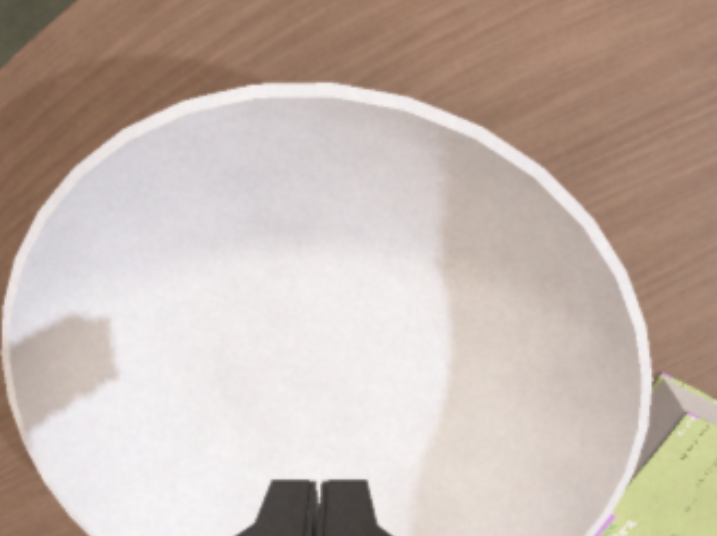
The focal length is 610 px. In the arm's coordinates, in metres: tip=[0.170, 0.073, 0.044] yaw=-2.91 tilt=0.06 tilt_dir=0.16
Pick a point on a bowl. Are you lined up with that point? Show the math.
Bowl: at (325, 332)
Where the gripper would land: (349, 347)
Gap right in the picture ≈ -0.008 m
Gap up in the picture ≈ 0.005 m
Picture right, in the arm's axes = (cos(yaw), sin(yaw)) = (cos(-2.91), sin(-2.91)) = (-0.973, -0.230)
Picture up, in the arm's axes = (-sin(yaw), cos(yaw)) = (0.230, -0.973)
Move = gap right × picture right + gap up × picture up = -0.008 × (-0.973, -0.230) + 0.005 × (0.230, -0.973) = (0.009, -0.003) m
Goal = tip + move = (0.170, 0.073) + (0.009, -0.003) = (0.179, 0.070) m
Distance to move = √(0.009² + (-0.003)²) = 0.009 m
Lined up (within 0.02 m)? 0.009 < 0.02, so yes
